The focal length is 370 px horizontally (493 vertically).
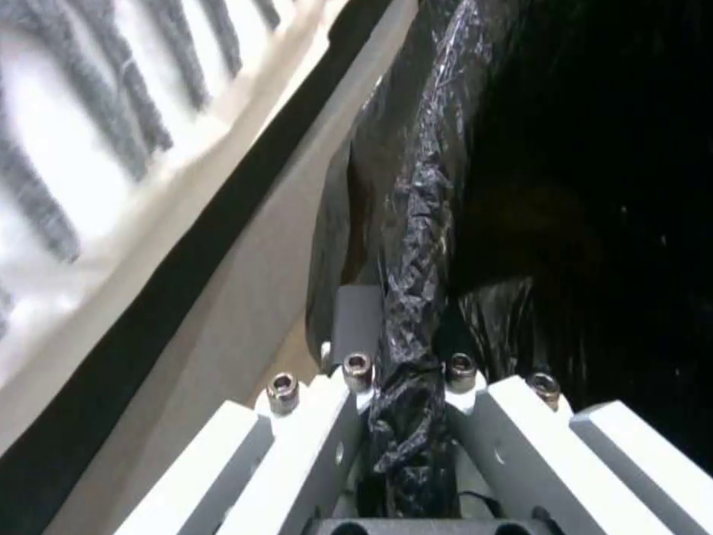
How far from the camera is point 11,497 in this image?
25.8 cm

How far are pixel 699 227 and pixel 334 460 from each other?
220mm

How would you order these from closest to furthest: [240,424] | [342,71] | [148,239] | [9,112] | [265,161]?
[240,424]
[9,112]
[148,239]
[265,161]
[342,71]

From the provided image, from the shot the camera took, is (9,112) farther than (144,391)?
No

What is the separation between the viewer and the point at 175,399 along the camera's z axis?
0.414 m

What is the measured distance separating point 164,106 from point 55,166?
3.22 inches

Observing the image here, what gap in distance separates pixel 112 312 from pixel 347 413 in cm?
27.2

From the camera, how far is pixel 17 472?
0.257m

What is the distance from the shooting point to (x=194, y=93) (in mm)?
300

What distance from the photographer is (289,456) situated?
0.074 meters

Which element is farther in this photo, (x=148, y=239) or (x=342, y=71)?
(x=342, y=71)

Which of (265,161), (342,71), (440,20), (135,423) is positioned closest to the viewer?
(440,20)

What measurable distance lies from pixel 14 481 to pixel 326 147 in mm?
463

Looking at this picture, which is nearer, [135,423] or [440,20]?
[440,20]

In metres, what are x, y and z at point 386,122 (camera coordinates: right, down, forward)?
(0.011, -0.040, 0.139)

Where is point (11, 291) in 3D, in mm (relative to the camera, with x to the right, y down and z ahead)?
(-189, 10, 203)

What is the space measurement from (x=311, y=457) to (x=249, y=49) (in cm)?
34.3

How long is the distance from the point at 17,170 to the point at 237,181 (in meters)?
0.231

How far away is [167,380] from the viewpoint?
398mm

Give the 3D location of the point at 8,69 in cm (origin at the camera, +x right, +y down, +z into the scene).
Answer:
(-19.1, -8.1, 20.4)

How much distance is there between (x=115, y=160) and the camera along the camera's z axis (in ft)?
0.811

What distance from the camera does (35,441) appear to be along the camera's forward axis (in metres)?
0.265

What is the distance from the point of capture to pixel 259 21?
0.359 metres
